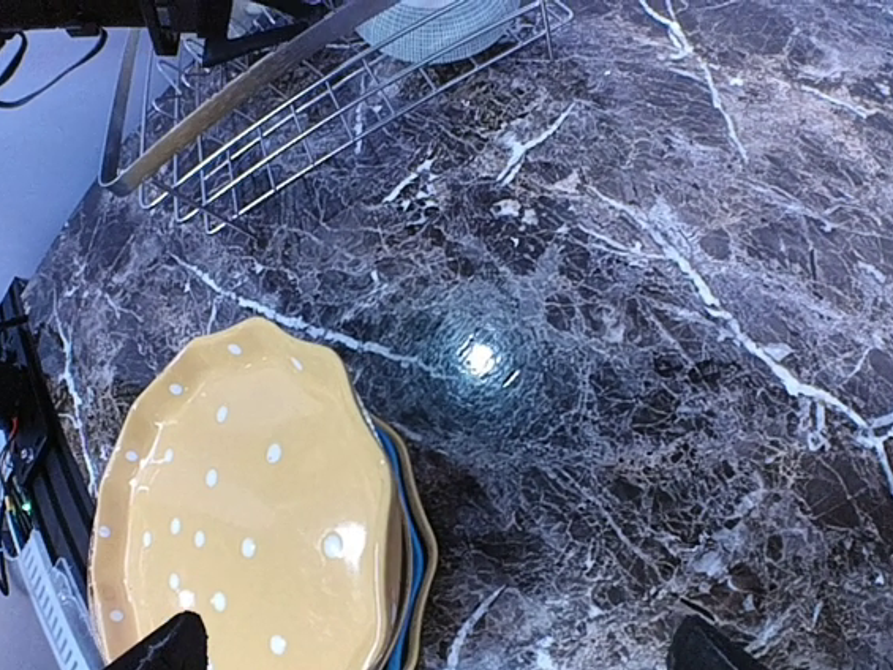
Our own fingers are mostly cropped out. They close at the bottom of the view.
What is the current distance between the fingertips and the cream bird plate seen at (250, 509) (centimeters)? 14.0 cm
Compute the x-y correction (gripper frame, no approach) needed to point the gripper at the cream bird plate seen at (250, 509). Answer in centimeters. left 7.8 cm; down 5.1 cm
